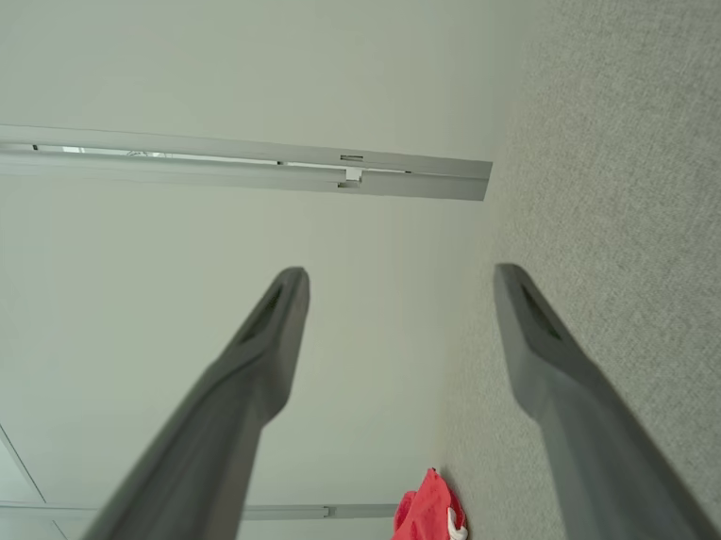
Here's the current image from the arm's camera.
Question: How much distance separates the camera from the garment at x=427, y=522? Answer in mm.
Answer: 467 millimeters

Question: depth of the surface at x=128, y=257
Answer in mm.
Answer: 849 millimeters

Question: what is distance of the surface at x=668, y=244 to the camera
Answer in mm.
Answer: 177 millimeters

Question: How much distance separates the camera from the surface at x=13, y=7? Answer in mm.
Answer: 612 millimeters

